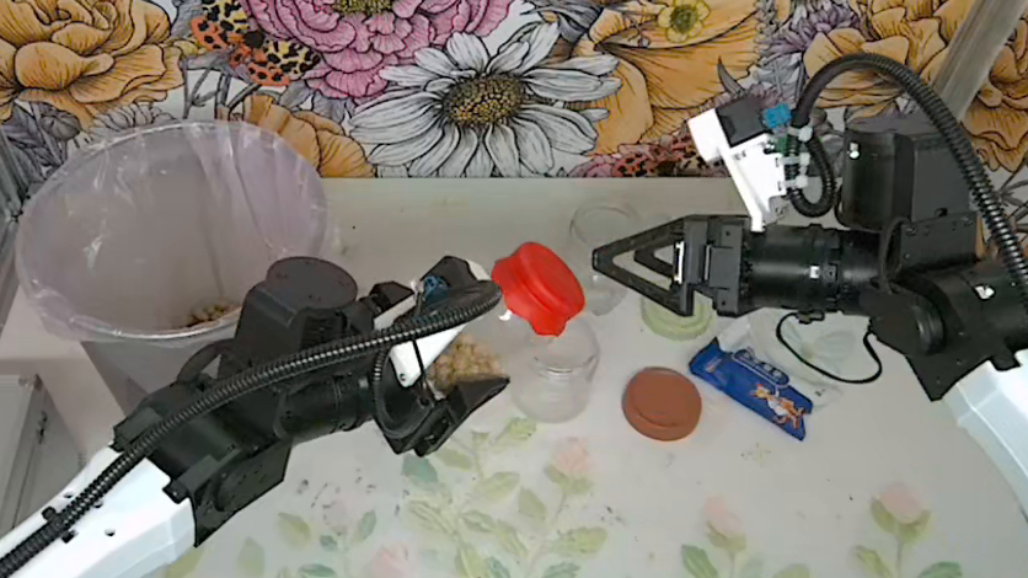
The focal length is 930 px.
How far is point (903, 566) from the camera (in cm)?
90.8
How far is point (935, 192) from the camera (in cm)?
53.9
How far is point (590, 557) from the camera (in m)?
0.92
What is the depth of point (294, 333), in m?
0.55
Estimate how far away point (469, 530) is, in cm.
93.3
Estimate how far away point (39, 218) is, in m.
0.83
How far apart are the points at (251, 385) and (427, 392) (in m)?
0.20
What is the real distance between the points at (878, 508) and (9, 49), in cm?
109.1
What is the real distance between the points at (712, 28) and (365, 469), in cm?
64.5
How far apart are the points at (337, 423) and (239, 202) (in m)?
0.37
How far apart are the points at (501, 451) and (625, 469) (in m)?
0.13
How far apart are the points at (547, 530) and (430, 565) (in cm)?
12.2
